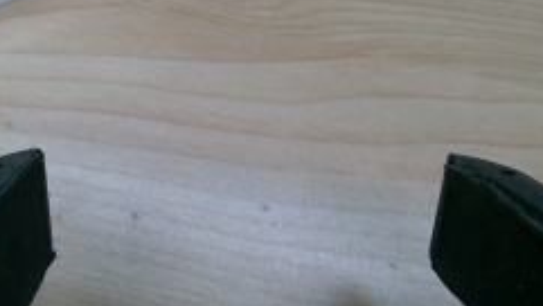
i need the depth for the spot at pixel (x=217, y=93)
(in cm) ~14.6 cm
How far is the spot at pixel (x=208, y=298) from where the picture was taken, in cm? ~11.4 cm
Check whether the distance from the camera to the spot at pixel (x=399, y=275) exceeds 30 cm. No
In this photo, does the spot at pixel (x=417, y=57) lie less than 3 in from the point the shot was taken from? No
